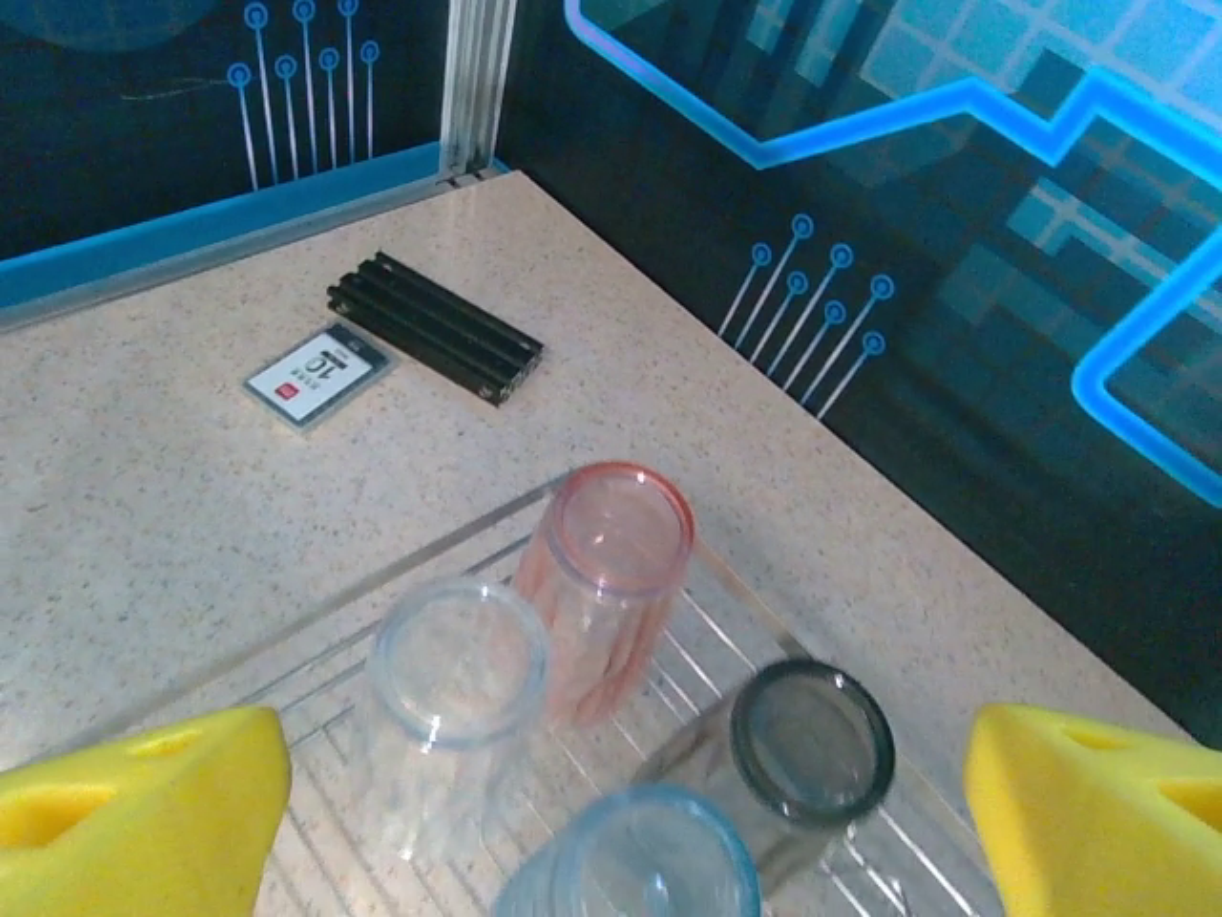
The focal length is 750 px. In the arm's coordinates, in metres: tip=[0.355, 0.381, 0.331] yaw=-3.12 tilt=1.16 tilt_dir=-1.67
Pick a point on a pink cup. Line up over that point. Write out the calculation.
Pink cup: pixel (608, 574)
Where the gripper would land: below the image
Error right in the image ≈ 0.036 m
Error up in the image ≈ 0.116 m
Image right, in the arm's axes = (cos(yaw), sin(yaw)) = (cos(-3.12), sin(-3.12)) = (-1.000, -0.022)
Image up, in the arm's axes = (-sin(yaw), cos(yaw)) = (0.022, -1.000)
Move = error right × image right + error up × image up = 0.036 × (-1.000, -0.022) + 0.116 × (0.022, -1.000) = (-0.033, -0.117) m
New position = tip + move = (0.355, 0.381) + (-0.033, -0.117) = (0.322, 0.264) m
Distance to move = √((-0.033)² + (-0.117)²) = 0.122 m
Already lined up (within 0.02 m)? 0.122 ≥ 0.02, so no
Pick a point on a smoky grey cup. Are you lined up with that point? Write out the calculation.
Smoky grey cup: pixel (810, 746)
Where the gripper would land: below the image
Error right in the image ≈ 0.107 m
Error up in the image ≈ 0.056 m
Image right, in the arm's axes = (cos(yaw), sin(yaw)) = (cos(-3.12), sin(-3.12)) = (-1.000, -0.022)
Image up, in the arm's axes = (-sin(yaw), cos(yaw)) = (0.022, -1.000)
Move = error right × image right + error up × image up = 0.107 × (-1.000, -0.022) + 0.056 × (0.022, -1.000) = (-0.106, -0.058) m
New position = tip + move = (0.355, 0.381) + (-0.106, -0.058) = (0.249, 0.323) m
Distance to move = √((-0.106)² + (-0.058)²) = 0.121 m
Lined up (within 0.02 m)? 0.121 ≥ 0.02, so no
